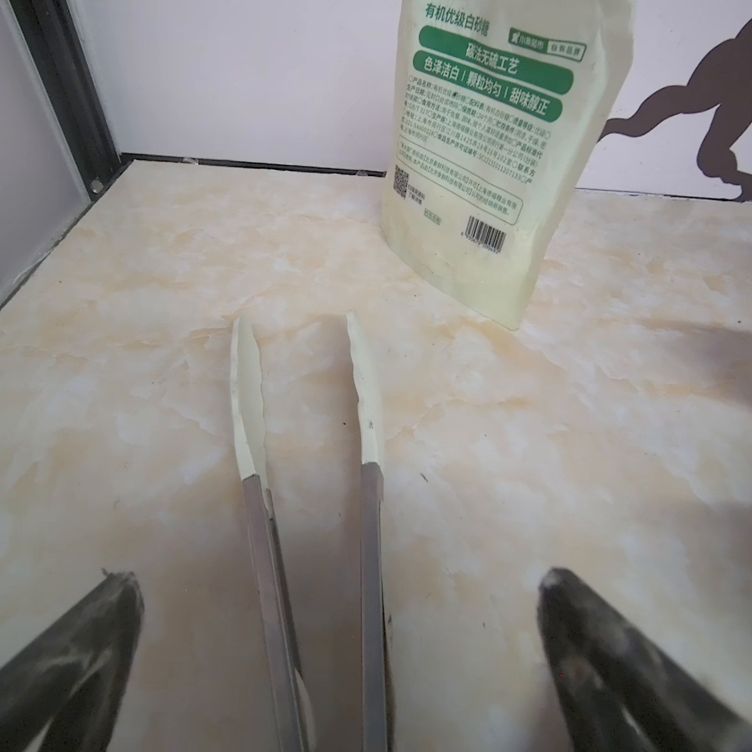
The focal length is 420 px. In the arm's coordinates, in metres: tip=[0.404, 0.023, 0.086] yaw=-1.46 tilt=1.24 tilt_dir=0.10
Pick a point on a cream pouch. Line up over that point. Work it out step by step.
Cream pouch: pixel (476, 215)
Going straight down, the gripper lands at: (327, 671)
Gap right in the image ≈ 0.084 m
Gap up in the image ≈ 0.190 m
Image right, in the arm's axes = (cos(yaw), sin(yaw)) = (cos(-1.46), sin(-1.46)) = (0.111, -0.994)
Image up, in the arm's axes = (-sin(yaw), cos(yaw)) = (0.994, 0.111)
Move = gap right · image right + gap up · image up = 0.084 · (0.111, -0.994) + 0.190 · (0.994, 0.111) = (0.198, -0.062) m
New position = tip + move = (0.404, 0.023) + (0.198, -0.062) = (0.602, -0.039) m
Length of the move = √(0.198² + (-0.062)²) = 0.207 m
Already lined up (within 0.02 m)? 0.207 ≥ 0.02, so no
